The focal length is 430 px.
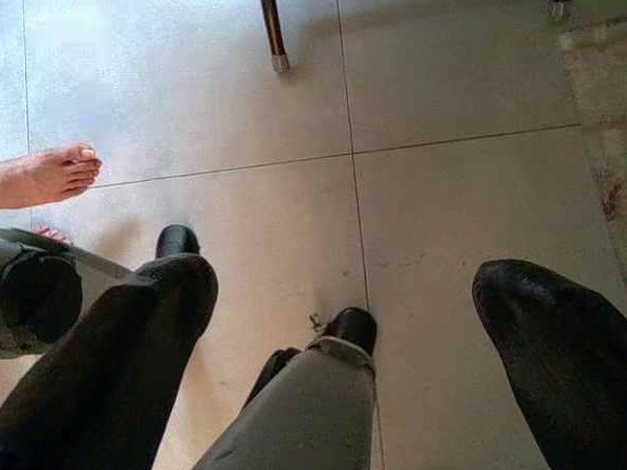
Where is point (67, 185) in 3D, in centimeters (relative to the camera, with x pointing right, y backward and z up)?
(-33.6, -57.2, 6.7)

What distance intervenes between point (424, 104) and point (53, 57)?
643mm

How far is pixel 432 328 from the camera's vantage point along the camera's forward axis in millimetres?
599

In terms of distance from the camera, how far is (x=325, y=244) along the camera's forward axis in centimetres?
62.9

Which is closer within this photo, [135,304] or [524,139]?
[135,304]

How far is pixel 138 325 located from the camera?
0.229ft

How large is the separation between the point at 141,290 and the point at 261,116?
2.007 ft

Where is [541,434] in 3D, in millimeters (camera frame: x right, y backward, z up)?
(42, -78, -37)

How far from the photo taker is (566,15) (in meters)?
0.597

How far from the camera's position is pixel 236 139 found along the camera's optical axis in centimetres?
66.0

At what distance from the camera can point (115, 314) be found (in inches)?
2.75

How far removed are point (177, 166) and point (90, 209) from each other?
0.170 meters

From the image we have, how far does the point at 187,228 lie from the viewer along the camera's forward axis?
663 mm

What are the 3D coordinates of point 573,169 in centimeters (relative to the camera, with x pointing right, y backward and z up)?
(36.5, -58.9, 9.3)

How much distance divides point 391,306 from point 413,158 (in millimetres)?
217

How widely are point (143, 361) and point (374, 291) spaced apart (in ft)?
1.841

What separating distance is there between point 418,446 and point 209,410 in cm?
31.2

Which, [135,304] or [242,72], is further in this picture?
[242,72]

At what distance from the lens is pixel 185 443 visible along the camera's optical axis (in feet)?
2.131

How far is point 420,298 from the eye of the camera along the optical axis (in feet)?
1.979

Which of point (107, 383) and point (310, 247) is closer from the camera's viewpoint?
point (107, 383)
